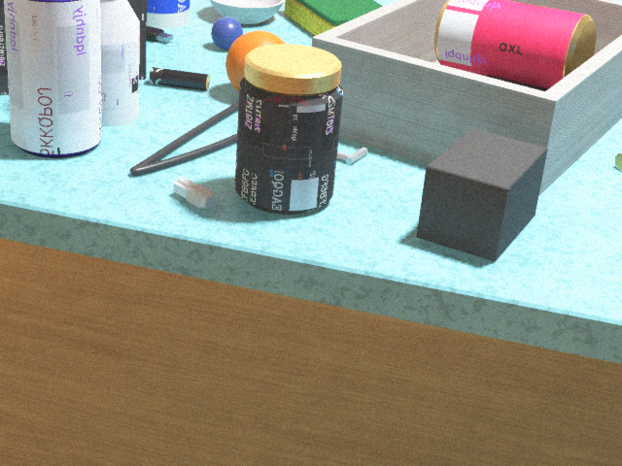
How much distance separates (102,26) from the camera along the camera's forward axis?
833 millimetres

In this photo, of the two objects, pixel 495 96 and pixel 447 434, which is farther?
pixel 447 434

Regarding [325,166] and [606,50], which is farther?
[606,50]

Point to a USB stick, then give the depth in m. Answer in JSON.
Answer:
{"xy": [157, 35], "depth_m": 1.054}

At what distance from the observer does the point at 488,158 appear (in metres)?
0.736

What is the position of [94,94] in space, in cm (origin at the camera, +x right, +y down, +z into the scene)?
(-15.6, -10.0, 80.5)

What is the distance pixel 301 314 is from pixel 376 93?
1.082 metres

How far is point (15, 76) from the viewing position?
2.577 ft

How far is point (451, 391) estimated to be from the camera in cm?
173.6

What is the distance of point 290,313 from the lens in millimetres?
1905

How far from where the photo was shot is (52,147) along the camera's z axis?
801 mm

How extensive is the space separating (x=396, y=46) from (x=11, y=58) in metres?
0.345

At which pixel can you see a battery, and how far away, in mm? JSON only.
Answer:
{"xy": [179, 79], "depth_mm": 947}

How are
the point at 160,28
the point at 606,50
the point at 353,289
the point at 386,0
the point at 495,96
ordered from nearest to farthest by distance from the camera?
the point at 353,289 < the point at 495,96 < the point at 606,50 < the point at 160,28 < the point at 386,0

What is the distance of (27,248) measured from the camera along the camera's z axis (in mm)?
2034

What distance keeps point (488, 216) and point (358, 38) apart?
25.6cm

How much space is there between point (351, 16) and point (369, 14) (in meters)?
0.151

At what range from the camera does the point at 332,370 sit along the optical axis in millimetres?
1763

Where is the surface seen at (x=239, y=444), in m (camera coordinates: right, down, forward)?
(-0.102, 0.300, 1.583)
